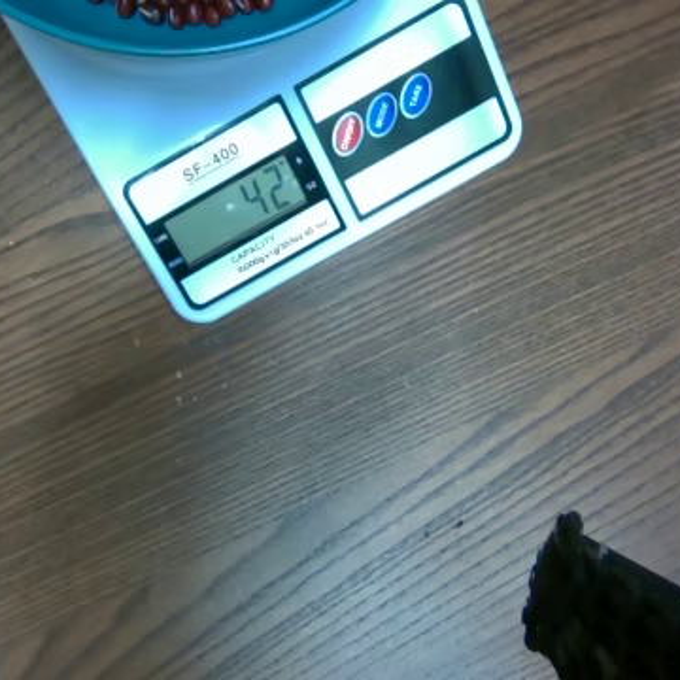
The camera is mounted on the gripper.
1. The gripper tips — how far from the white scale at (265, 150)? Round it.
About 17 cm straight-line.
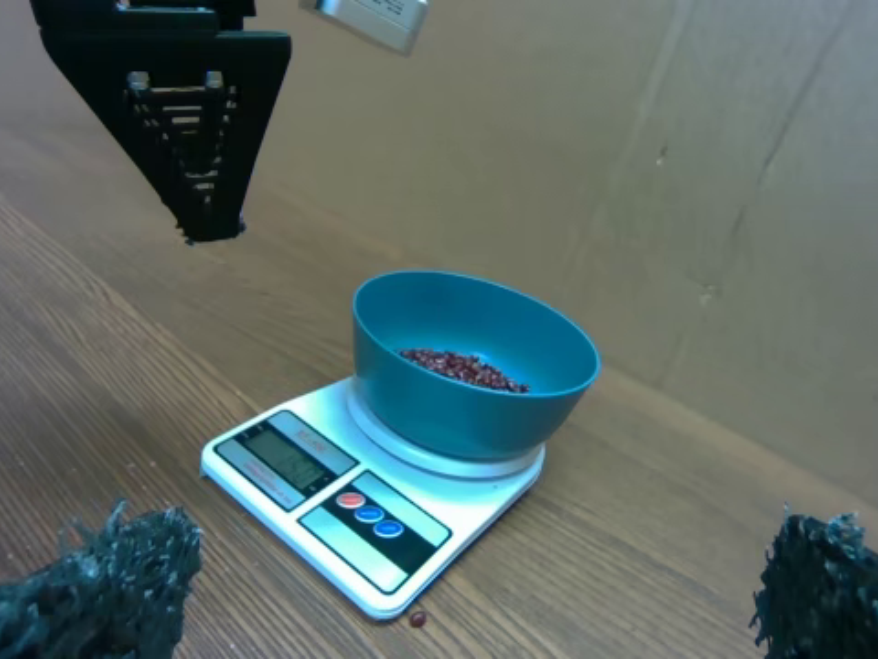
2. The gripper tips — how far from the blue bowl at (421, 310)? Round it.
About 37 cm straight-line.
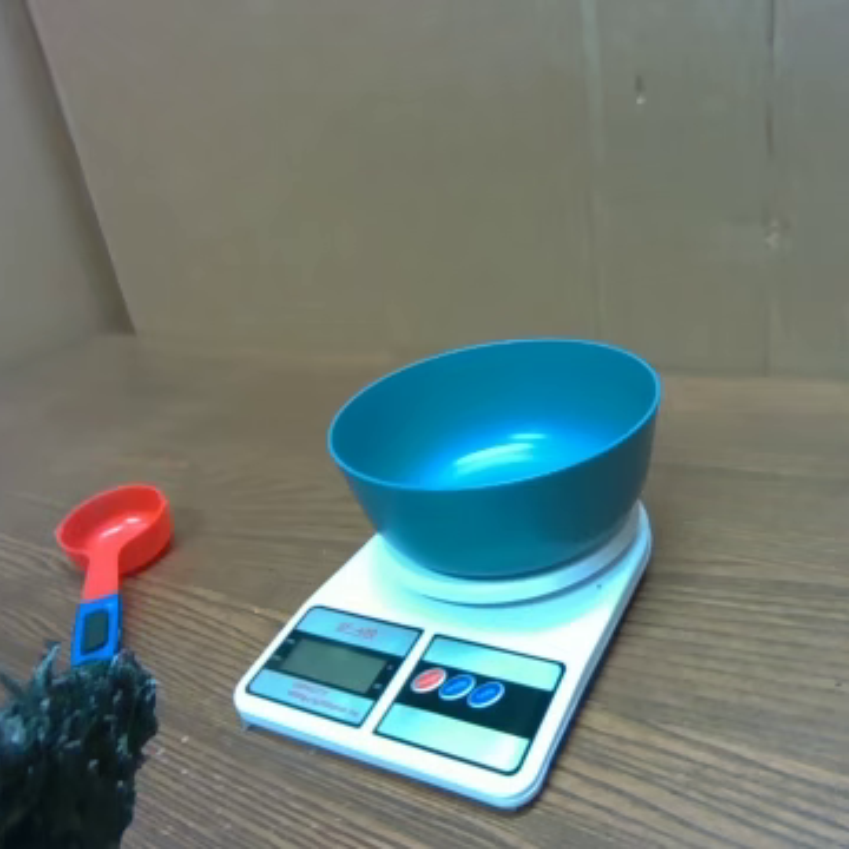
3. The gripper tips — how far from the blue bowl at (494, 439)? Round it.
About 37 cm straight-line.
